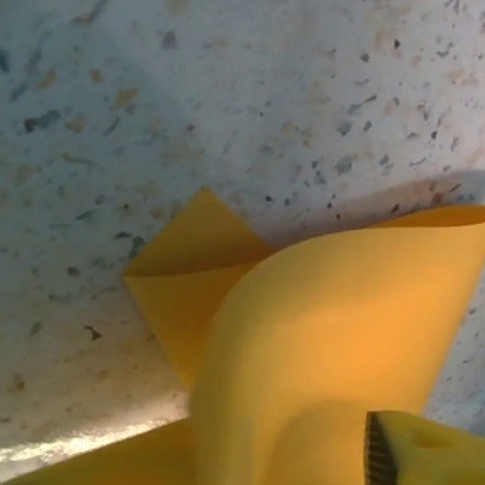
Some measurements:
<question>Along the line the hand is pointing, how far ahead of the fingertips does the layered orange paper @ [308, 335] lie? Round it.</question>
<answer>About 0.01 meters.</answer>
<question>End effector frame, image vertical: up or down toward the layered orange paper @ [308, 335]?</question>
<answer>Up.</answer>
